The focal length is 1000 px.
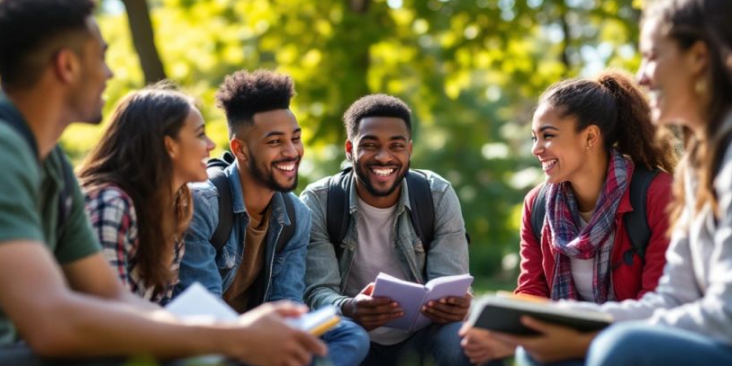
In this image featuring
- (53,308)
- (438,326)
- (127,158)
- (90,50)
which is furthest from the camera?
(438,326)

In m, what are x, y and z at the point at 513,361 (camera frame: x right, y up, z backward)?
(0.65, -0.79, -4.41)

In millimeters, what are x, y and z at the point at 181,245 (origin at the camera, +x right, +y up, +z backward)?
(-878, -300, -4771)

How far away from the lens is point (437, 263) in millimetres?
5800

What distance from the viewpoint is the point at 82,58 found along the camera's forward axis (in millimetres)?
3253

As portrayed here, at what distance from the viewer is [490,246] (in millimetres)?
22601

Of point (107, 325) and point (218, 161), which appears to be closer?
point (107, 325)

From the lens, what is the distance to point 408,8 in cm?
1411

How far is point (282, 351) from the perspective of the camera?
125 inches

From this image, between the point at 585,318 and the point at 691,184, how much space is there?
619mm

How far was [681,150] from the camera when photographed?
6.14 m

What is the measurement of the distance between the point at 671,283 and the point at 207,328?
5.60 feet

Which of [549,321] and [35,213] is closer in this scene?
[35,213]

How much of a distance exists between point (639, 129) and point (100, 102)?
2993 millimetres

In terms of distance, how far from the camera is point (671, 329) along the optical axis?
3203 mm

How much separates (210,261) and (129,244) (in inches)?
36.8

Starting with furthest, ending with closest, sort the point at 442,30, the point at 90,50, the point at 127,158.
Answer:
the point at 442,30, the point at 127,158, the point at 90,50

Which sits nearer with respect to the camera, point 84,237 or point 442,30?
point 84,237

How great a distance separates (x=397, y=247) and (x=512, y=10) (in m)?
8.87

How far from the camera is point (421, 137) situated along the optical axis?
2545 cm

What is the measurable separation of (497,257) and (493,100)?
4.58m

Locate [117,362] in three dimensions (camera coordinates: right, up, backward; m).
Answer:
(-0.73, -0.53, -2.94)

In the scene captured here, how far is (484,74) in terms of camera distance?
30.4m
